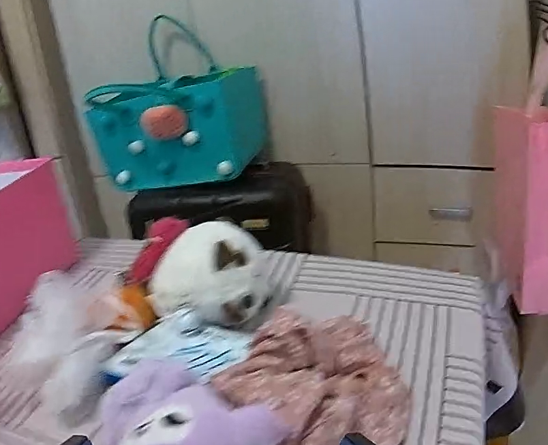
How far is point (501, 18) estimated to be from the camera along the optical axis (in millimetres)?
906

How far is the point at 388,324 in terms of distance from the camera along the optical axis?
1.143 feet

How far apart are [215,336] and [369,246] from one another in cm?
91.0

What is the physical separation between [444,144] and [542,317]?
427mm

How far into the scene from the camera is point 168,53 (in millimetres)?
1097

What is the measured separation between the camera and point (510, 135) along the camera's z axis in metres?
0.782

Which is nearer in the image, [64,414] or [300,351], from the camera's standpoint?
[300,351]

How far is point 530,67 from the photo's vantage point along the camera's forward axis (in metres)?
0.936

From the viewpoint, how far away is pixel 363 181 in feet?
3.717

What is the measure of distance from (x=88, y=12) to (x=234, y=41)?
367 mm

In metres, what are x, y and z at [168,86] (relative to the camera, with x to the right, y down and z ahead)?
(-0.201, -0.276, 0.969)

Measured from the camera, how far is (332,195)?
116.3 cm

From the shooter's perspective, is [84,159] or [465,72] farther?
[84,159]

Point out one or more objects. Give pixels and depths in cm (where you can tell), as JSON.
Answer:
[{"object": "blue-white pack", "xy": [179, 348]}, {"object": "teal bag", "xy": [179, 130], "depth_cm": 94.4}, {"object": "striped table", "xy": [390, 328], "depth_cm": 34.4}, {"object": "black case", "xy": [220, 205], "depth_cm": 97.9}, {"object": "white plush cat", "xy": [213, 273], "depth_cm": 32.7}, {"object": "pink paper bag", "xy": [544, 205], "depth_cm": 59.0}]

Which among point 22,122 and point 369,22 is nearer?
point 369,22

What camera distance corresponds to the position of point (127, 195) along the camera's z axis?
4.139ft

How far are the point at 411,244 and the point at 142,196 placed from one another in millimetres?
619

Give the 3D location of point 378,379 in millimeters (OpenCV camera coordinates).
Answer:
(57, 81, 256)
